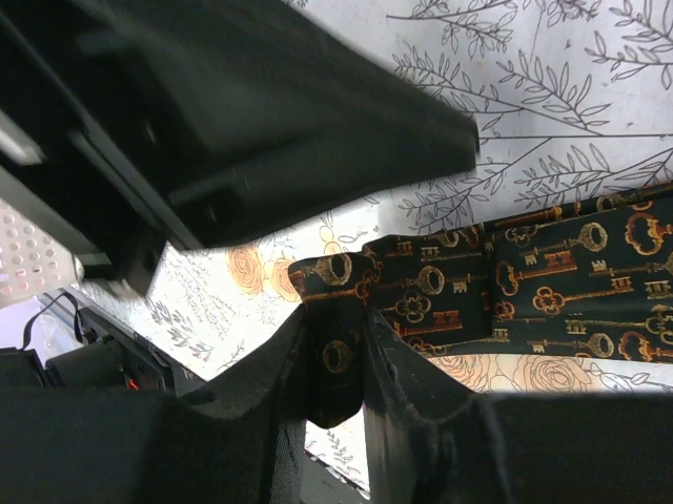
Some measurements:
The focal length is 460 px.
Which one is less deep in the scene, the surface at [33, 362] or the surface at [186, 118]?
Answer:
The surface at [186, 118] is closer to the camera.
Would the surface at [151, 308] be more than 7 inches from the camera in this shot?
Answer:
yes
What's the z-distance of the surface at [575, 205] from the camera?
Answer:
The camera is 5.9 inches from the surface at [575, 205].
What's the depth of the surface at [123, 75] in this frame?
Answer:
Somewhere near 4.0 inches.
